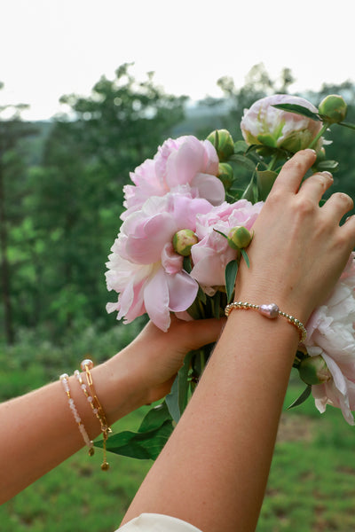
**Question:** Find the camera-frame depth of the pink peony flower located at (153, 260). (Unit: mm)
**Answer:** 558

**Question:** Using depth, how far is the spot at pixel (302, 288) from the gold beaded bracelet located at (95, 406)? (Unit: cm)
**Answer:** 21.2

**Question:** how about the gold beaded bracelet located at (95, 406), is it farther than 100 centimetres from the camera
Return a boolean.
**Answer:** false

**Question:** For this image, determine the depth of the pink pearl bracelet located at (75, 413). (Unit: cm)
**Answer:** 62.0

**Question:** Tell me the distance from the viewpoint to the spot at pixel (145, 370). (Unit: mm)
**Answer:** 621

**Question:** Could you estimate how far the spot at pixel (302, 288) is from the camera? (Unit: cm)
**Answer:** 49.5

